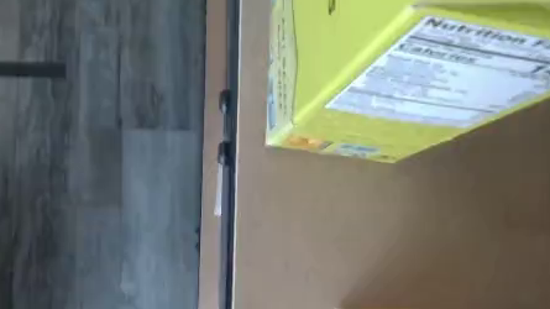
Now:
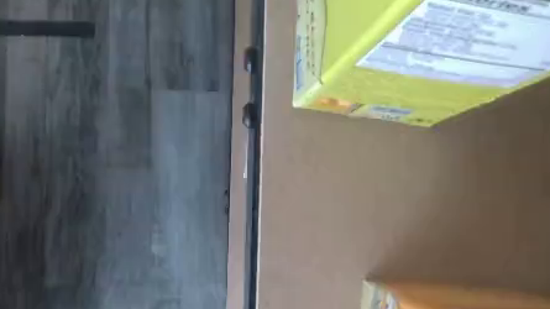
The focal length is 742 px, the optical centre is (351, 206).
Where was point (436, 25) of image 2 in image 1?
[396, 73]
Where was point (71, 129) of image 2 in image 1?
[41, 168]
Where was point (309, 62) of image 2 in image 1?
[281, 104]
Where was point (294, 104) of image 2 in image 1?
[268, 142]
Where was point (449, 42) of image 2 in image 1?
[408, 88]
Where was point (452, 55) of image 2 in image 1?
[412, 98]
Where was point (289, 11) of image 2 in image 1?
[262, 57]
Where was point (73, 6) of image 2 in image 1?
[44, 48]
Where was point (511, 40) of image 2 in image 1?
[462, 86]
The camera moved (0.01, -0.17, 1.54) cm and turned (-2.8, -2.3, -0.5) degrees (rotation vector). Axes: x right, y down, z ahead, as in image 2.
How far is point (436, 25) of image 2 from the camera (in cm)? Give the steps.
Same point in image 1: (396, 73)
Lens distortion: small
Corrected for the turn = (396, 73) rotated by (2.8, 2.3, 0.5) degrees = (428, 35)
Disparity in y = 35 - 25 = 10 px
Pixels from centre = 35 - 206 = -171 px
Depth = (focal length × move down - pixels from centre × move ahead) / disparity = (742 × (-0.17) - (-171) × 1.54) / 10 = (-126.14 - (-263.34)) / 10 = 137.2 / 10 = 13.7 cm
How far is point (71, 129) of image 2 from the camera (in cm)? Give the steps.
Same point in image 1: (41, 168)
Lens distortion: small
Corrected for the turn = (41, 168) rotated by (2.8, 2.3, 0.5) degrees = (75, 130)
Disparity in x = 75 - 71 = 4 px, too small to triangulate
Depth by eye ≈ 93.1 cm
